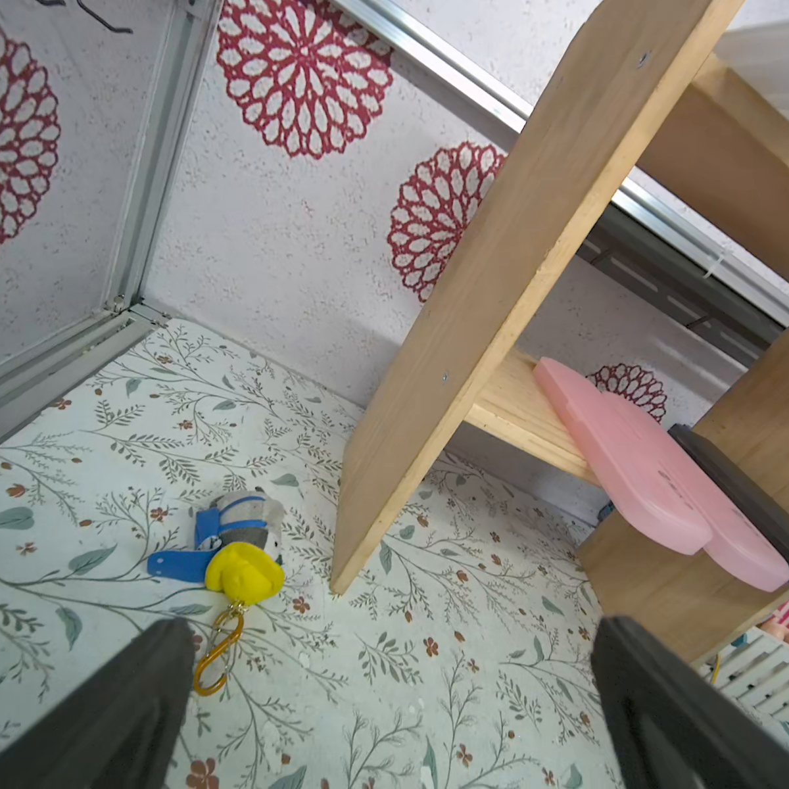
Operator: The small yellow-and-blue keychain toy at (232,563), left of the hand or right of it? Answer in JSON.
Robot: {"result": "left"}
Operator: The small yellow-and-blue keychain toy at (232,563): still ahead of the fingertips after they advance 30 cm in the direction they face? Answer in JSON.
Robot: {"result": false}
